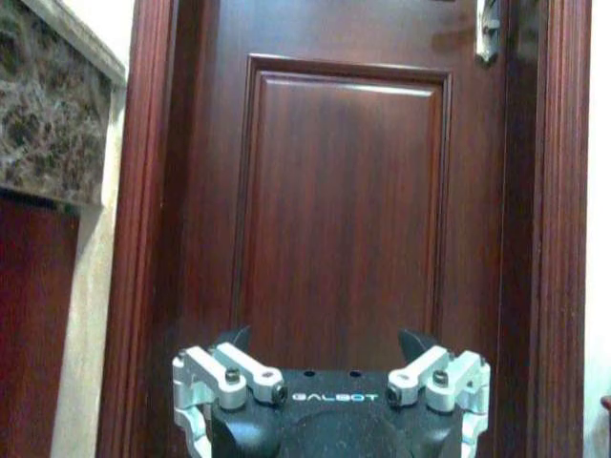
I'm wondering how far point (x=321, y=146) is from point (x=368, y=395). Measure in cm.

58.4 cm

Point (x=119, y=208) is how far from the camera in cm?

55.7 cm

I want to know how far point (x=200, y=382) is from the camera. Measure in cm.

15.7 cm

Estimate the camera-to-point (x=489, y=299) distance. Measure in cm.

64.6 cm

